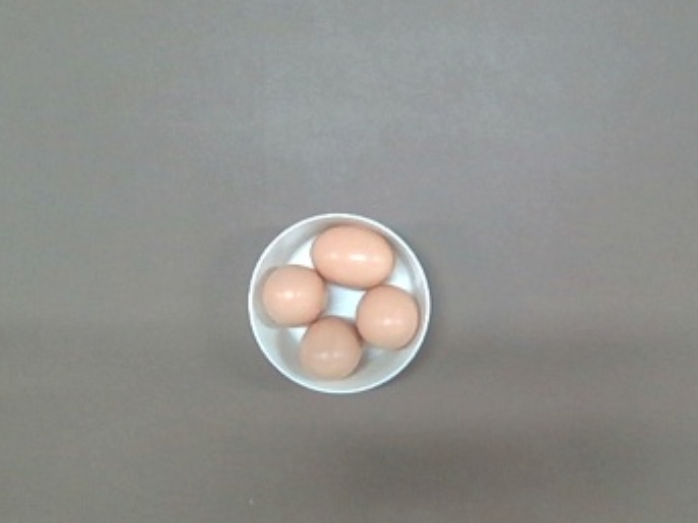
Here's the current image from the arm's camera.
Input: Which of the brown egg at (330, 342) or the white bowl at (289, 249) would throw a shadow covering more area if both stood equally far from a single light?
Output: The white bowl.
Input: If you could just squeeze the white bowl at (289, 249) through an opening, would the brown egg at (330, 342) make it through that same opening?
Output: Yes.
